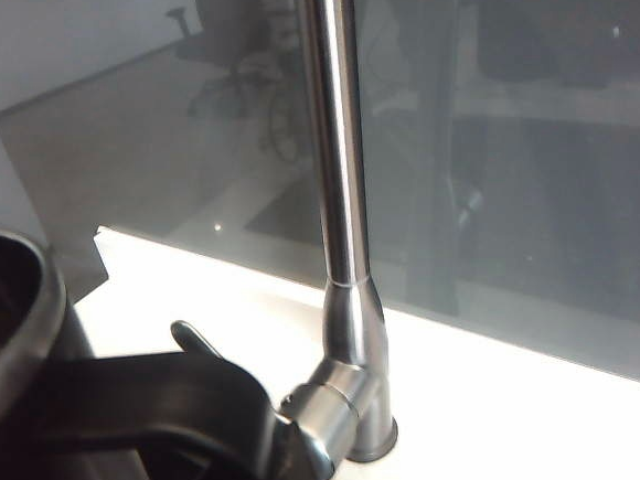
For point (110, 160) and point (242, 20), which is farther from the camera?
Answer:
point (110, 160)
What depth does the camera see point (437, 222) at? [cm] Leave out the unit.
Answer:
31.2
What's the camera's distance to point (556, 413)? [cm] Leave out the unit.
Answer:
32.5
